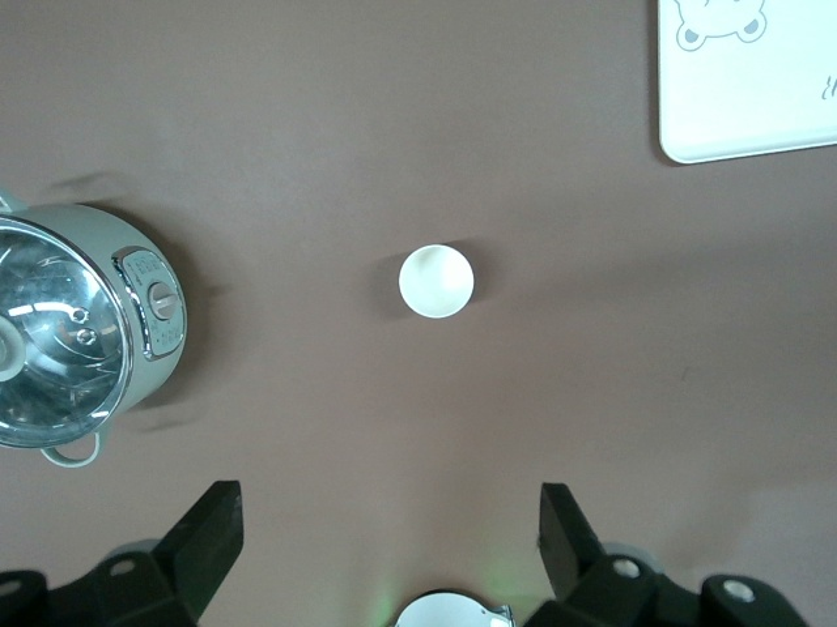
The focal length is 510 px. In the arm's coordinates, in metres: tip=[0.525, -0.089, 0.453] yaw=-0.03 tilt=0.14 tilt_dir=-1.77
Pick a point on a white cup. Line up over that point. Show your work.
White cup: pixel (437, 274)
Spot straight below the gripper: (421, 291)
Gap right in the picture: about 0.018 m
Gap up in the picture: about 0.017 m
Picture right, in the arm's axes = (cos(yaw), sin(yaw)) = (cos(-0.03), sin(-0.03)) = (1.000, -0.030)
Picture up, in the arm's axes = (-sin(yaw), cos(yaw)) = (0.030, 1.000)
Move = gap right * picture right + gap up * picture up = 0.018 * (1.000, -0.030) + 0.017 * (0.030, 1.000) = (0.019, 0.016) m
Target = tip + move = (0.525, -0.089) + (0.019, 0.016) = (0.544, -0.073) m
Length of the move = sqrt(0.019^2 + 0.016^2) = 0.025 m
Lined up to begin with (within 0.02 m)? 0.025 >= 0.02, so no
